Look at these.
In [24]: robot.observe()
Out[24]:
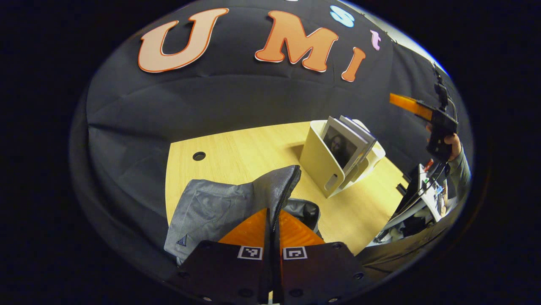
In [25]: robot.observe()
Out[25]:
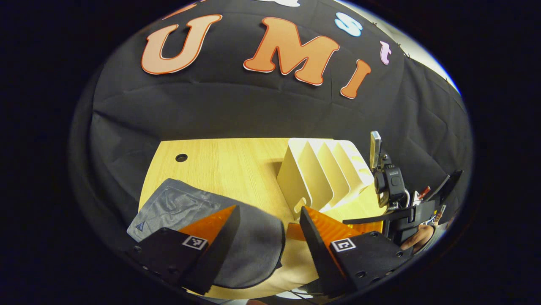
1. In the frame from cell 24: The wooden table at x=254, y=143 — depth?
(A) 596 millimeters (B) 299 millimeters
A
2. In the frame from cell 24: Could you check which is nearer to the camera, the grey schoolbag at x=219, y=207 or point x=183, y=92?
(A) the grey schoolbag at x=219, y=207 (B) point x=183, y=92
A
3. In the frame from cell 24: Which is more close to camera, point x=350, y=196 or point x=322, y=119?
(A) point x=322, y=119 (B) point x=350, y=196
B
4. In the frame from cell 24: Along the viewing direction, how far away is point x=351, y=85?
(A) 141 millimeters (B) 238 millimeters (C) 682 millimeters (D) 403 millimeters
C
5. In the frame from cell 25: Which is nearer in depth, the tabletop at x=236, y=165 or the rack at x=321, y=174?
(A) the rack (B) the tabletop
A
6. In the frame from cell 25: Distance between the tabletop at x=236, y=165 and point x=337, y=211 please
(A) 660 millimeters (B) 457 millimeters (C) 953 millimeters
B
